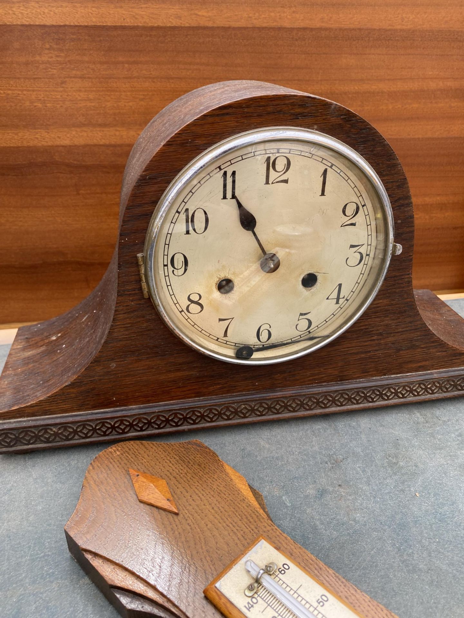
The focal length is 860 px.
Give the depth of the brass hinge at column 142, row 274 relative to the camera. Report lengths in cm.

Estimated at 55.9 cm.

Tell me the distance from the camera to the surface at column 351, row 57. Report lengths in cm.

Somewhere near 70.4 cm.

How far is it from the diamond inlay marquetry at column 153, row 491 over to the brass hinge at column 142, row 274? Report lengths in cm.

About 13.8 cm.

